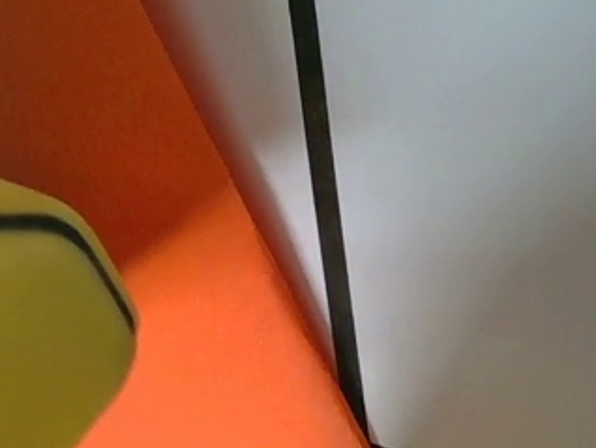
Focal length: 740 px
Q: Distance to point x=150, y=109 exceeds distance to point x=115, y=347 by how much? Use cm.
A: 2.9
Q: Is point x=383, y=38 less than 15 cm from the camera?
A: Yes
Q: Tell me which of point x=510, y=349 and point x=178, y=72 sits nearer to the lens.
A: point x=510, y=349
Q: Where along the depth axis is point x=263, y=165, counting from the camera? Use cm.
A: 9.1
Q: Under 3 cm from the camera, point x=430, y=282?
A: No
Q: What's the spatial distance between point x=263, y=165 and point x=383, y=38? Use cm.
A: 2.4
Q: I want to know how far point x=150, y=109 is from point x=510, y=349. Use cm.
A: 5.7
